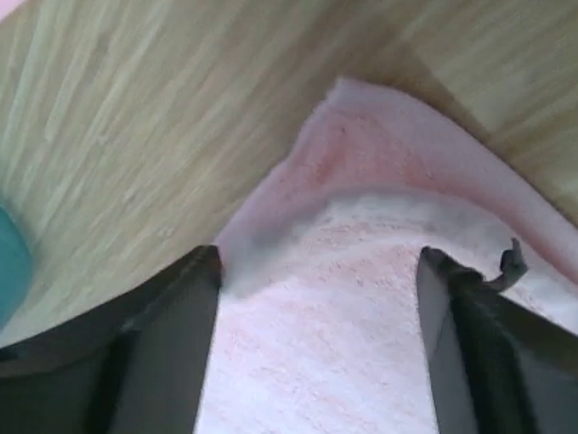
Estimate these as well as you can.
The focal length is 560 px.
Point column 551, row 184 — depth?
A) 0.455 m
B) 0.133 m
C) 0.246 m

B

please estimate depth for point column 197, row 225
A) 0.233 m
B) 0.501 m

A

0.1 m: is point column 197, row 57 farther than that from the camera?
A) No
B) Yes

B

